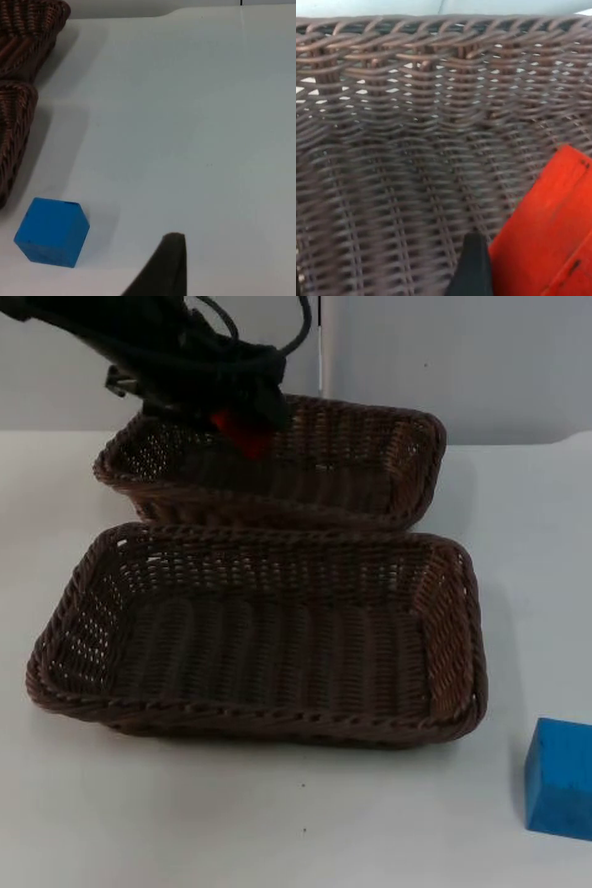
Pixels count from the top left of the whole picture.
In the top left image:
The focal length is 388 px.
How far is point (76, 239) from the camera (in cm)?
40.4
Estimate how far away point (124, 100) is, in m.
0.568
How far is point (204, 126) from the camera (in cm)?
53.1
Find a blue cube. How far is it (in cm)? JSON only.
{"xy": [52, 231], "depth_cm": 38.2}
